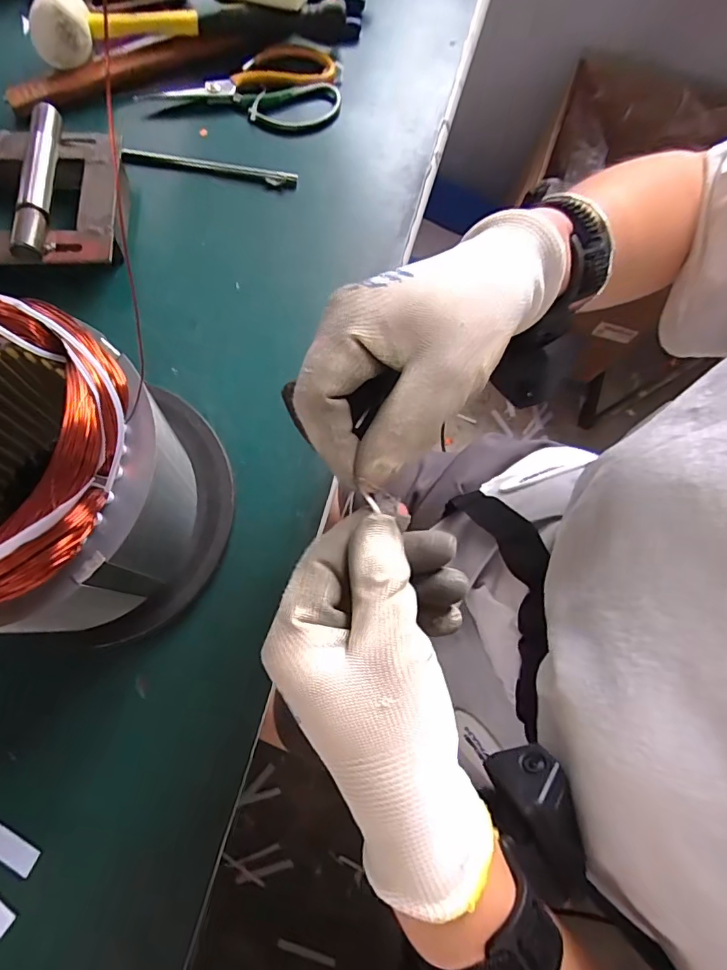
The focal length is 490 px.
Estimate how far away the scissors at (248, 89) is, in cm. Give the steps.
Opposite edges: (149, 97), (342, 97)
Actual size across the line of sight ≈ 18.3 cm
Apparent size = 342 - 149 = 193 px
Depth = focal length · actual size / apparent size = 490 · 18.3 / 193 = 46.5 cm
